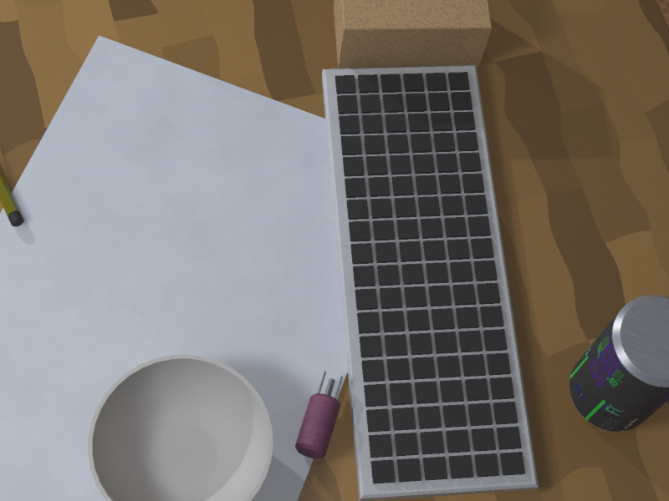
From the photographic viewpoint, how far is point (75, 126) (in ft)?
3.182

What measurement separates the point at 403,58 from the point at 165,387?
0.343 meters

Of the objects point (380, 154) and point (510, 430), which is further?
point (380, 154)

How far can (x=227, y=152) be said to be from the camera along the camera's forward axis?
0.971 metres

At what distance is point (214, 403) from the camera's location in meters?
0.873

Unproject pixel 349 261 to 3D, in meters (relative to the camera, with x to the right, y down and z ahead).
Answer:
(0.011, 0.009, 0.928)

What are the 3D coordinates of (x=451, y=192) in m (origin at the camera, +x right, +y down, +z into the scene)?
(0.093, -0.046, 0.956)

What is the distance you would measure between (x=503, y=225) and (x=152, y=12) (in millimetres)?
347

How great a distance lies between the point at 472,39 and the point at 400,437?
0.335 m

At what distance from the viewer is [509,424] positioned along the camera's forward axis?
88.6 centimetres

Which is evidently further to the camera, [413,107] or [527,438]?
[413,107]

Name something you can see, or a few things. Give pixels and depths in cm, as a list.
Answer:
- can (625, 367): 79.9 cm
- box (411, 32): 96.9 cm

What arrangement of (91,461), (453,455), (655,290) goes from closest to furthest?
(91,461) < (453,455) < (655,290)

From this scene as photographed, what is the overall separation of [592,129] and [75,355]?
46.2cm

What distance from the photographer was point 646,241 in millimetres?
971

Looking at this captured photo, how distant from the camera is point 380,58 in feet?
3.288

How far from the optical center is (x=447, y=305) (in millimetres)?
918

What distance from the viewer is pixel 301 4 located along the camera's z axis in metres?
1.036
